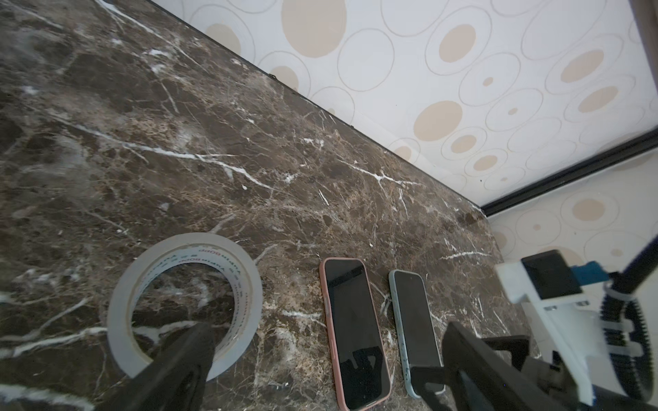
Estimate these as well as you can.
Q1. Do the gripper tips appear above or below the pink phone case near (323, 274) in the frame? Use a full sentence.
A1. In the frame, the gripper tips are below the pink phone case near (323, 274).

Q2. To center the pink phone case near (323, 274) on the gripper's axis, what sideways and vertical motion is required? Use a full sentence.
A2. To center the pink phone case near (323, 274) on the tool axis, the gripper moves 0.1 inches to the left and 4.3 inches down.

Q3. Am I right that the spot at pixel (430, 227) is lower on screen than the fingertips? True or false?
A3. False.

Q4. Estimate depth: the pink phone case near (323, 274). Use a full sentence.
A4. The image puts the pink phone case at a depth of 11.1 inches.

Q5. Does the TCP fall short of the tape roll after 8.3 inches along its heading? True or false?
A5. false

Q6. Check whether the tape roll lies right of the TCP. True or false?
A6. false

